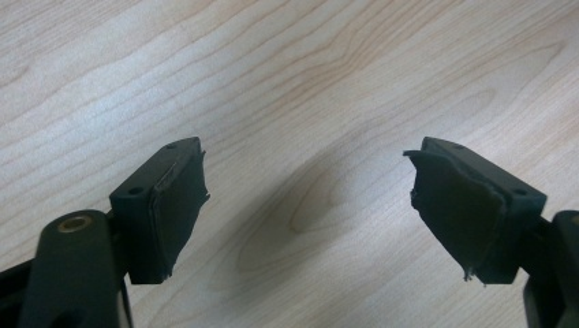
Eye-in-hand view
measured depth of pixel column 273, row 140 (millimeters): 140
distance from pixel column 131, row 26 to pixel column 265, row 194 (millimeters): 102
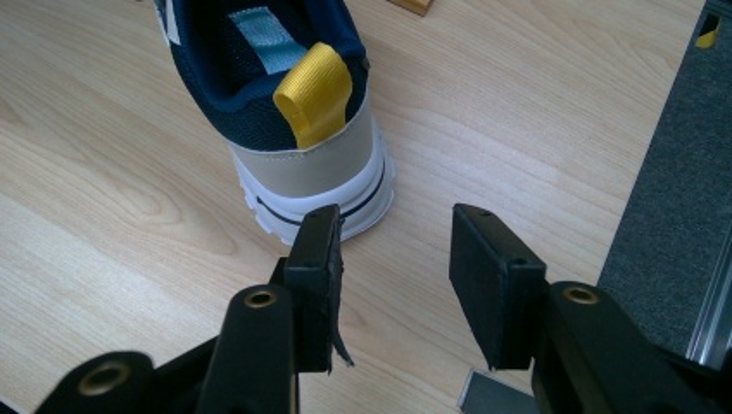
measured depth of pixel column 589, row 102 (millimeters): 231
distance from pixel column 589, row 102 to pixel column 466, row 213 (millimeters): 184
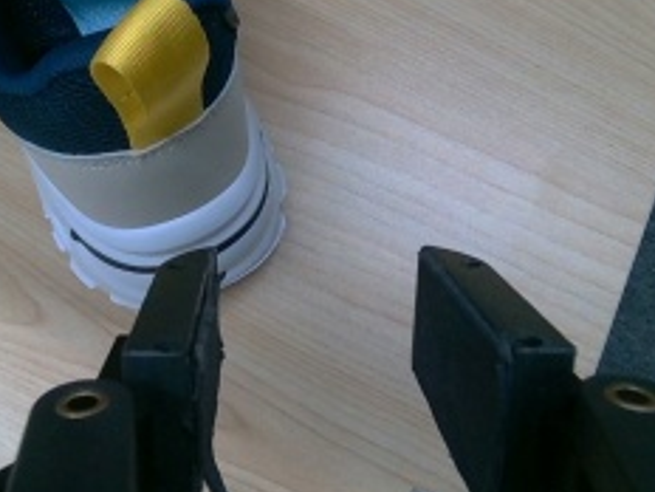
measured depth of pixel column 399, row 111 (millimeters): 243
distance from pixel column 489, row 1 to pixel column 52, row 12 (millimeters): 175
